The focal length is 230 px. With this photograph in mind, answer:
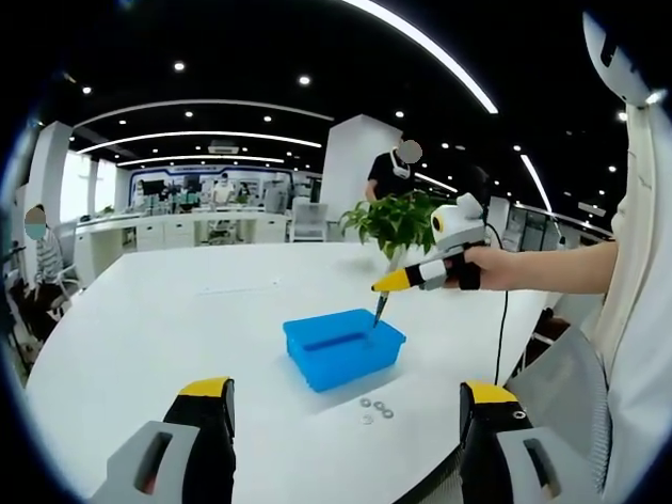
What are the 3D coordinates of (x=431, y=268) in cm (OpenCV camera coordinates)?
(12.3, 2.0, 27.2)

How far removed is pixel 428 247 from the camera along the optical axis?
811 mm

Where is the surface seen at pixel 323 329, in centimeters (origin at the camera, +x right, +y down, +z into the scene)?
(-2.2, 13.5, 37.9)

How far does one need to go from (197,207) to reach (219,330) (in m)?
5.314

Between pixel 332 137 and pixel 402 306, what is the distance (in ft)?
12.581

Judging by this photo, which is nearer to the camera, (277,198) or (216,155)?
(277,198)

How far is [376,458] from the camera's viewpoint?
0.163 m

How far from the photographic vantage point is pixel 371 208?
0.833 m

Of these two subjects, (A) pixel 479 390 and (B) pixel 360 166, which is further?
(B) pixel 360 166

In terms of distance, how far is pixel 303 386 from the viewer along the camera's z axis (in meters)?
0.275

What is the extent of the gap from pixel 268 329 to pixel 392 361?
241 millimetres

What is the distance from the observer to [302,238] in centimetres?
310.9

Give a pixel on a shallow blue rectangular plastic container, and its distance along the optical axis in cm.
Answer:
(342, 348), 37.0 cm

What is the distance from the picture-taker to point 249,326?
0.408 meters

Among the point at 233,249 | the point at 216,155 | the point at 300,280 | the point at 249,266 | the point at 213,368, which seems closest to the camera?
the point at 213,368

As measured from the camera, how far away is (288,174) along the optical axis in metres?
5.356

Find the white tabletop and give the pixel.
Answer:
(156, 327)

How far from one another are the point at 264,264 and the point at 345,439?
0.701 m

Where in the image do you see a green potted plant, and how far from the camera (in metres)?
[396, 220], 0.746 metres

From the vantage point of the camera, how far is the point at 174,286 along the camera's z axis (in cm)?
52.1
